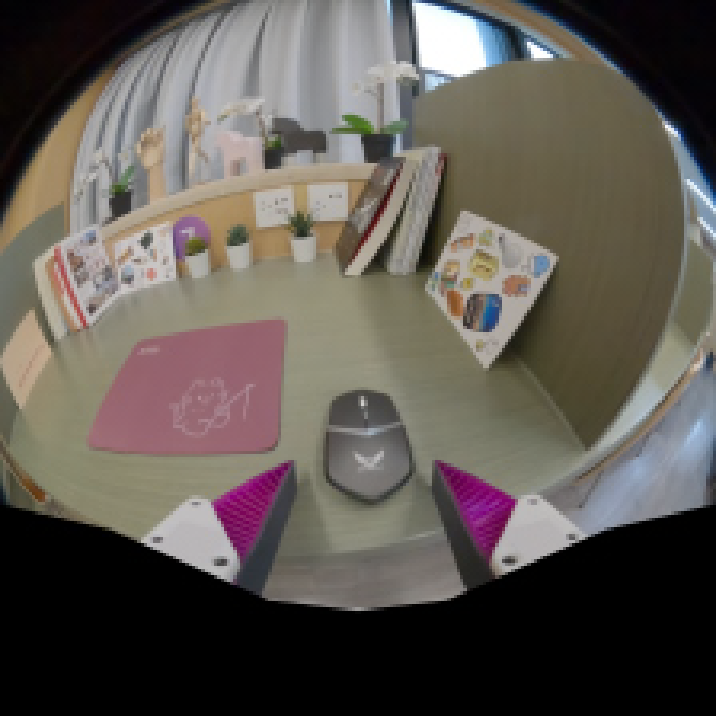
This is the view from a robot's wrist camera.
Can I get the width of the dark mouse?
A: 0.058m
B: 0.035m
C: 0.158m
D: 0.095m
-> A
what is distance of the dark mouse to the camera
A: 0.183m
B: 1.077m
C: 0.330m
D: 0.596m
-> A
